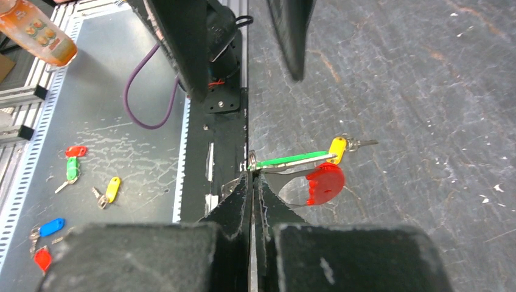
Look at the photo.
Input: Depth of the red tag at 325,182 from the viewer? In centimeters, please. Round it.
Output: around 18 cm
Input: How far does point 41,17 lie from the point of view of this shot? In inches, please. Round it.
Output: around 22 in
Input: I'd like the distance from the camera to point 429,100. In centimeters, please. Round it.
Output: around 42 cm
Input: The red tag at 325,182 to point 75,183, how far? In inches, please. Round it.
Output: around 21 in
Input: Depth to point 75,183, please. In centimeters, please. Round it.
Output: around 51 cm
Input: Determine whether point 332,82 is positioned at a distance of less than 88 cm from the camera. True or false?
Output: true
